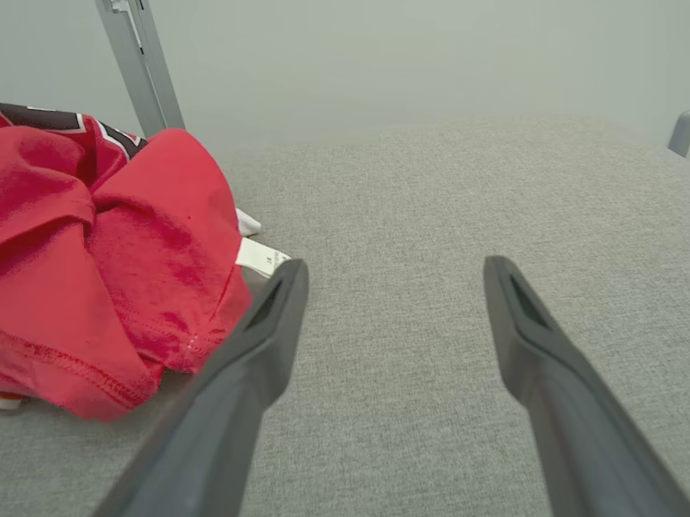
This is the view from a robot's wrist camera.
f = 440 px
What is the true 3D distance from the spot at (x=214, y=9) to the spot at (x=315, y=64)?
approx. 17 centimetres
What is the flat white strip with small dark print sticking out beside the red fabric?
It looks like a sewn-in label or tag.
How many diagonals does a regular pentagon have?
Five diagonals
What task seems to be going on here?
The gripper seems to be handling a piece of clothing on a table, perhaps to pick it up or fold it.
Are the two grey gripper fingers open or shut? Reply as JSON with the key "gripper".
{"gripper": "open"}
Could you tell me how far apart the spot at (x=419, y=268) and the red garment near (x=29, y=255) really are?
approx. 20 centimetres
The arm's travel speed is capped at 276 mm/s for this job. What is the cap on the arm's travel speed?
276 mm/s
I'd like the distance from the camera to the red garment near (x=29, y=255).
approx. 21 centimetres
